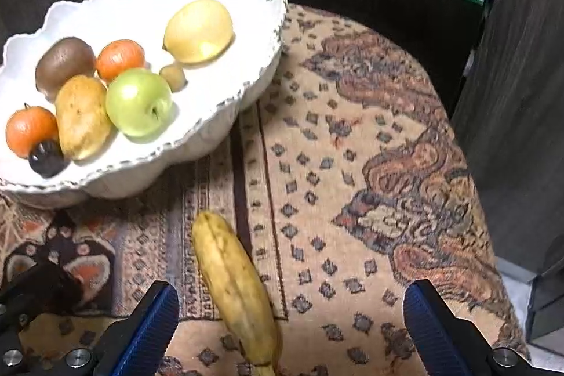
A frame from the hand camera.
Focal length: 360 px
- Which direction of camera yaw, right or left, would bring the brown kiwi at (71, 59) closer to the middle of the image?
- left
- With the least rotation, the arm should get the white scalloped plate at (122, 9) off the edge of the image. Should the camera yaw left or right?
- right
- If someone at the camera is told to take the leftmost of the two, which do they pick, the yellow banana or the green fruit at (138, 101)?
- the green fruit
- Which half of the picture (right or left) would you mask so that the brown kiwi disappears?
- left
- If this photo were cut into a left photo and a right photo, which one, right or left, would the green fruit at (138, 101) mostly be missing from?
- right
